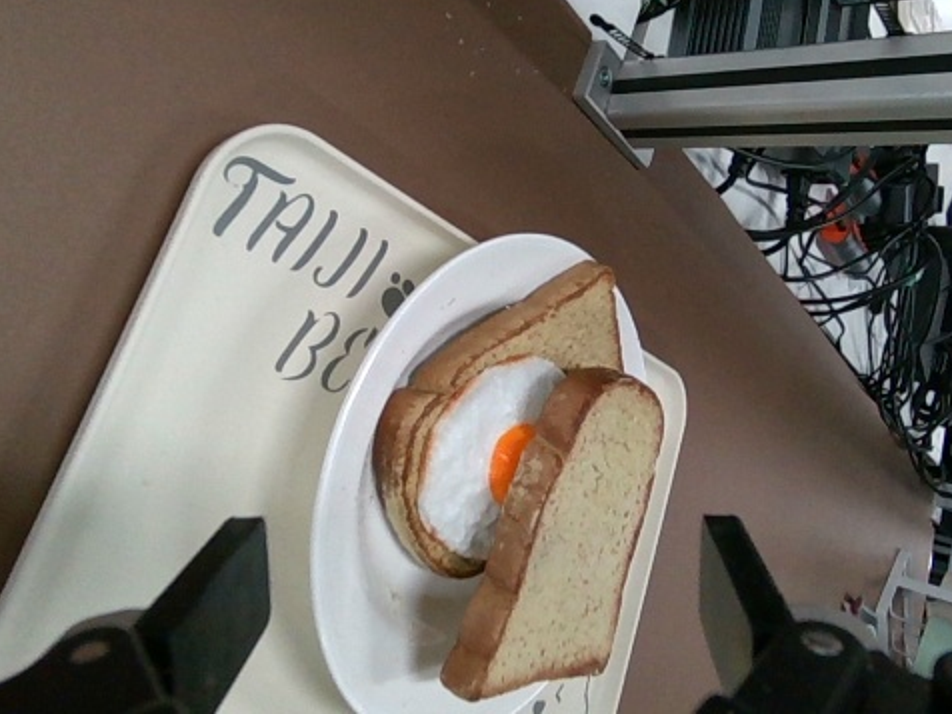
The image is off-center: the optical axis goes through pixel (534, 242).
Where in 3D space is the fried egg, relative to the camera? Use the camera axes x right, y up, z backward and give the answer in centimeters. (-2.3, -8.1, -32.9)
